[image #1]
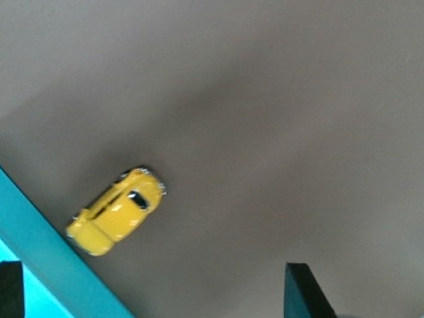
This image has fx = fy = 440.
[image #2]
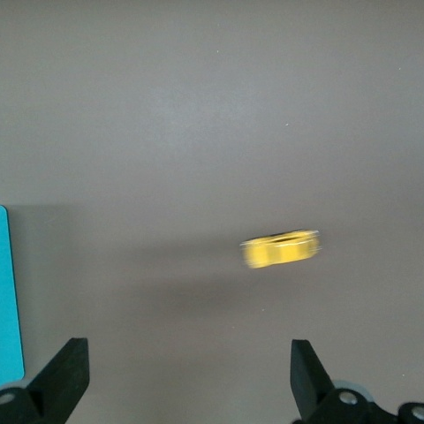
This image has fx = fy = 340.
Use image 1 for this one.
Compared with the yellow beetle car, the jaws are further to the right in the image.
